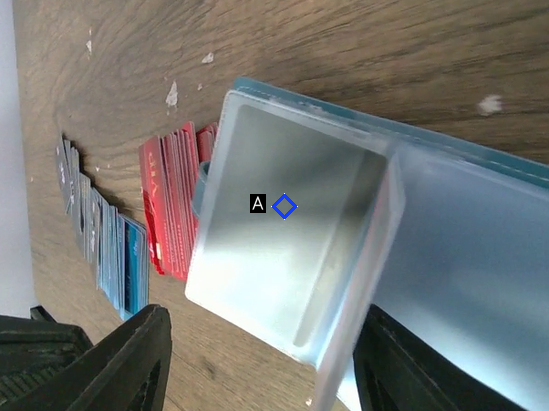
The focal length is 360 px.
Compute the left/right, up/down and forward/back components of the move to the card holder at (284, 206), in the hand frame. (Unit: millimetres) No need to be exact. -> 8 millimeters right / 14 millimeters up / 43 millimeters forward
